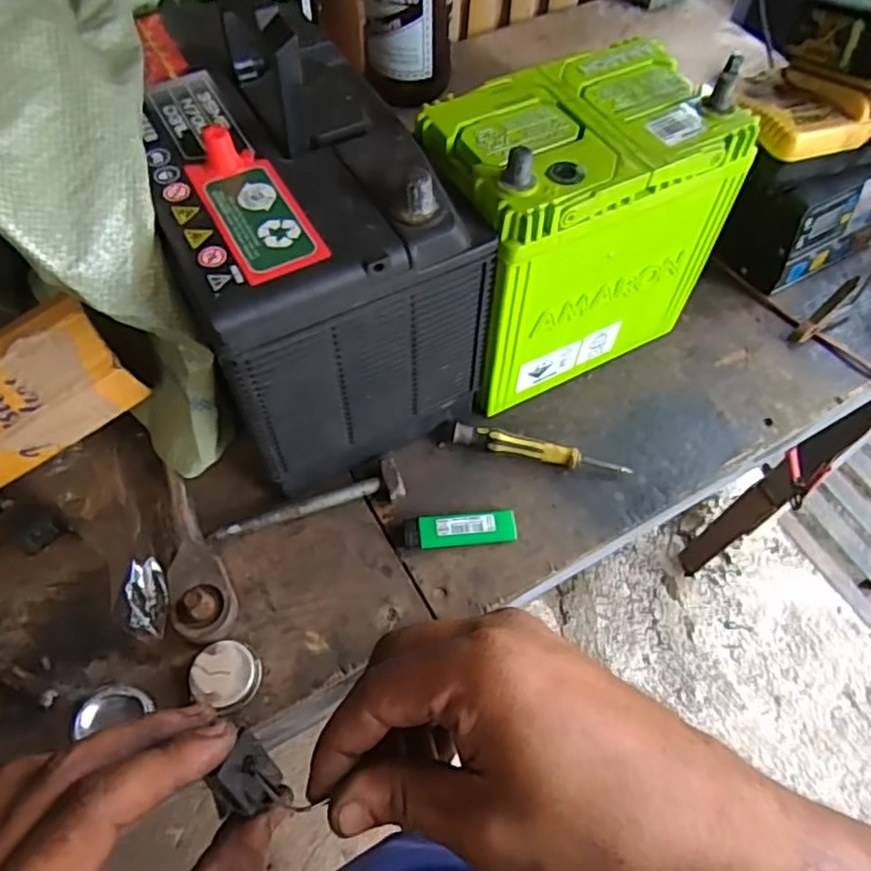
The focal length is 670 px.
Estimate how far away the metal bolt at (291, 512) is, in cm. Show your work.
Opposite edges: (210, 540), (394, 460)
Actual size across the line of sight ≈ 14.6 cm
Apparent size = √((394 − 210)² + (540 − 460)²) = 201 px
Distance from the camera = focal length × actual size ÷ apparent size = 670 × 14.6 ÷ 201 = 48.7 cm
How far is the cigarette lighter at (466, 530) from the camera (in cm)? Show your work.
Opposite edges: (401, 535), (516, 526)
Actual size across the line of sight ≈ 8.4 cm
Apparent size = √((516 − 401)² + (535 − 526)²) = 115 px
Distance from the camera = focal length × actual size ÷ apparent size = 670 × 8.4 ÷ 115 = 48.9 cm
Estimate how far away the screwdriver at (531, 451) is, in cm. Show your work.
Opposite edges: (451, 431), (632, 470)
Actual size across the line of sight ≈ 14.2 cm
Apparent size = √((632 − 451)² + (470 − 431)²) = 185 px
Distance from the camera = focal length × actual size ÷ apparent size = 670 × 14.2 ÷ 185 = 51.4 cm
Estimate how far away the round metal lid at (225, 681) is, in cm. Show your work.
Opposite edges: (188, 676), (262, 676)
Actual size across the line of sight ≈ 4.8 cm
Apparent size = 262 − 188 = 74 px
Distance from the camera = focal length × actual size ÷ apparent size = 670 × 4.8 ÷ 74 = 43.5 cm
